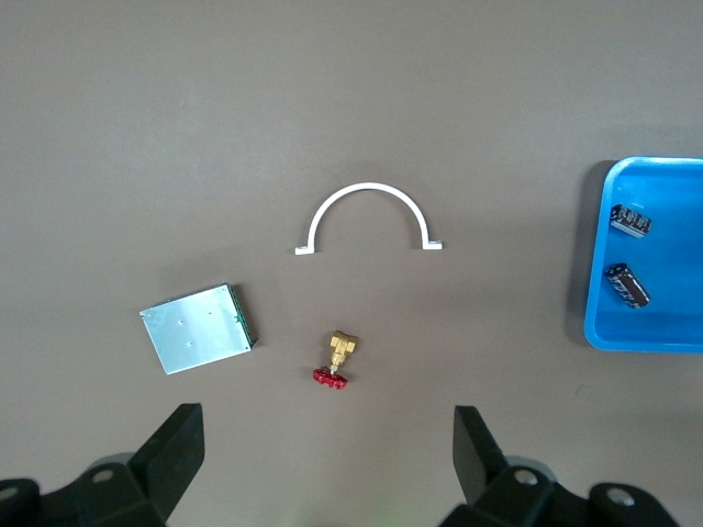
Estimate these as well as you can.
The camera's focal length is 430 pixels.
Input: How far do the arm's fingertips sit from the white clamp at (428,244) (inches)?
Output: Approximately 17.0 in.
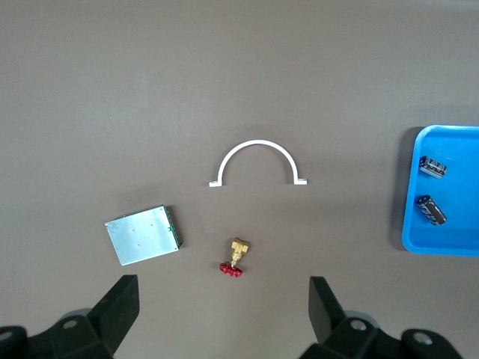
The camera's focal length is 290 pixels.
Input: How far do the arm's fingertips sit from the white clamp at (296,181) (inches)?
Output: Approximately 17.5 in.
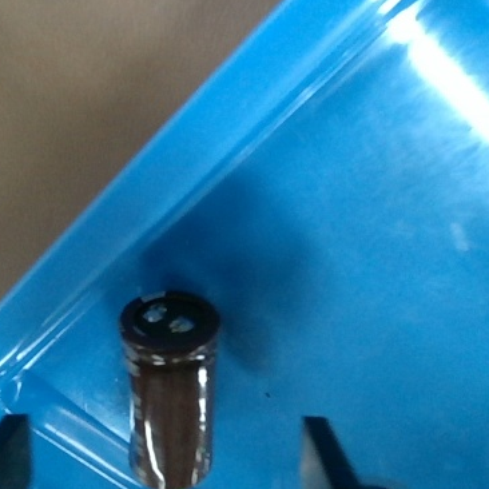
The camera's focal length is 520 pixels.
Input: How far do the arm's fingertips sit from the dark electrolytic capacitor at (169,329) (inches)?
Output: Approximately 1.7 in.
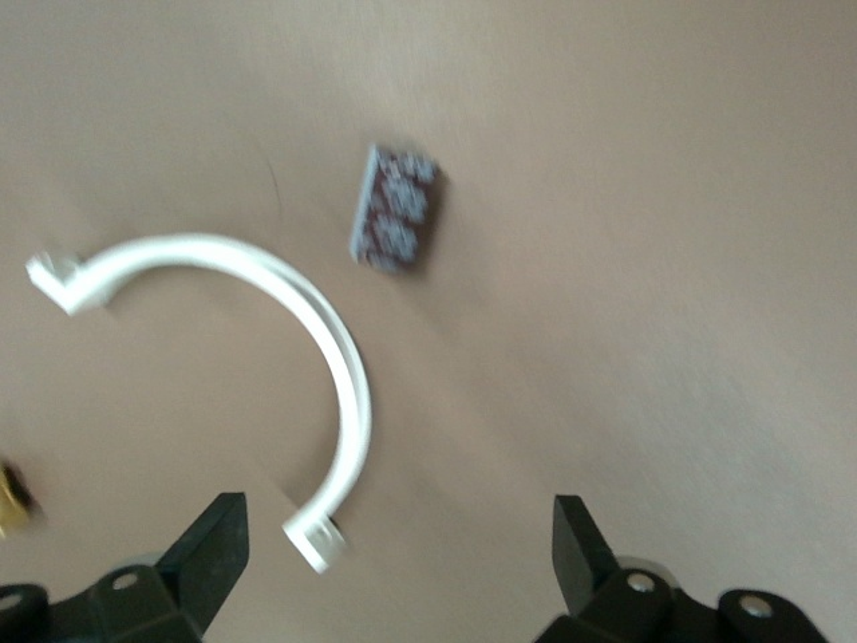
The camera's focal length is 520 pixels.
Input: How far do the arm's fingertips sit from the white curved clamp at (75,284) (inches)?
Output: Approximately 7.5 in.
